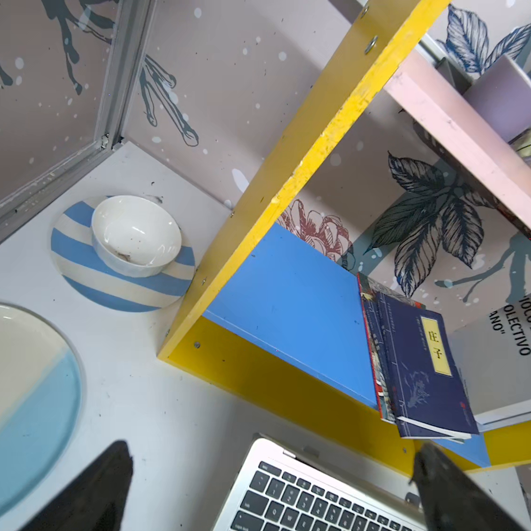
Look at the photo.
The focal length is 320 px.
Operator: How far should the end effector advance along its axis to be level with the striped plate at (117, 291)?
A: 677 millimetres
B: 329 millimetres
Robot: B
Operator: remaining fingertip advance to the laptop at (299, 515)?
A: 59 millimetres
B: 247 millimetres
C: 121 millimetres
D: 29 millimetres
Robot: C
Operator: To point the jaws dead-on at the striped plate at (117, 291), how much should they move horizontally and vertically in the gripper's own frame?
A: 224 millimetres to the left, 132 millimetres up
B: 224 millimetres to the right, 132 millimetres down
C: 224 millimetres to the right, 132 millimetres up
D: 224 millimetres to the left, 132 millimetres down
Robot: D
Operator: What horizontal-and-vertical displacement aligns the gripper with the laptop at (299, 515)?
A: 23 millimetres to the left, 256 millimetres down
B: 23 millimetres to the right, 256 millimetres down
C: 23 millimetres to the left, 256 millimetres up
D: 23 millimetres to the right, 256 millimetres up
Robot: B
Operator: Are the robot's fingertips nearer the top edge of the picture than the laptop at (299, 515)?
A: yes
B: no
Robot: A
